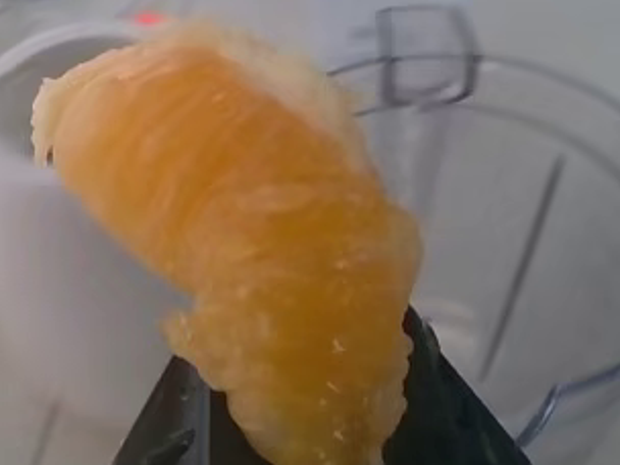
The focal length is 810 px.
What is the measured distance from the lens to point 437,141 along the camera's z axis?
28.8 centimetres

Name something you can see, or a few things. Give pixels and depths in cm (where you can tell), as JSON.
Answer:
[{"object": "jar", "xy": [557, 260]}, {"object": "orange segment", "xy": [245, 239], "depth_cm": 6.6}]

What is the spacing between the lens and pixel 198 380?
68mm

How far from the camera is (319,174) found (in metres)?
0.069

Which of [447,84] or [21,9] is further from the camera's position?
[21,9]

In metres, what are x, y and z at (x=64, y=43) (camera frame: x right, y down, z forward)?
(-0.102, -0.079, 0.328)

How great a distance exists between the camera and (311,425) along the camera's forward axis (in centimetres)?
6.3

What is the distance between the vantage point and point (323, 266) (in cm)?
6.5

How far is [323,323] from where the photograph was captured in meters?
0.064

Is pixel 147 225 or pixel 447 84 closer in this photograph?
pixel 147 225

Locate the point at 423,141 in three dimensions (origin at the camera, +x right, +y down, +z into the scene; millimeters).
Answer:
(38, -32, 289)

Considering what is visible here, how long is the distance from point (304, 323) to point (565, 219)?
8.86 inches

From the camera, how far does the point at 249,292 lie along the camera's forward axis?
6.5 centimetres

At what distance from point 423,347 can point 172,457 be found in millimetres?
25

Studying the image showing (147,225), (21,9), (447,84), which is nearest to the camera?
(147,225)

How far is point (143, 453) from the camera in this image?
65 millimetres

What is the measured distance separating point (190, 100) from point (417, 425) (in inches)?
1.35
